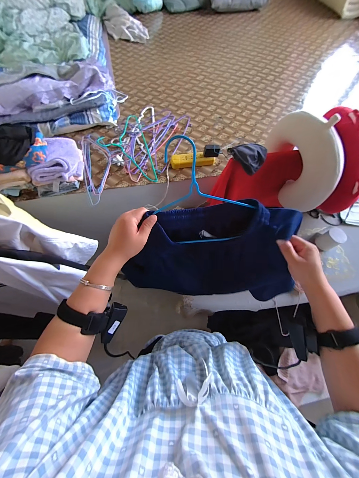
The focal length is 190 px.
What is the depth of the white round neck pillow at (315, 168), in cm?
64.5
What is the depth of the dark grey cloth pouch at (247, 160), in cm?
59.2
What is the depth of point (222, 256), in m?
0.377
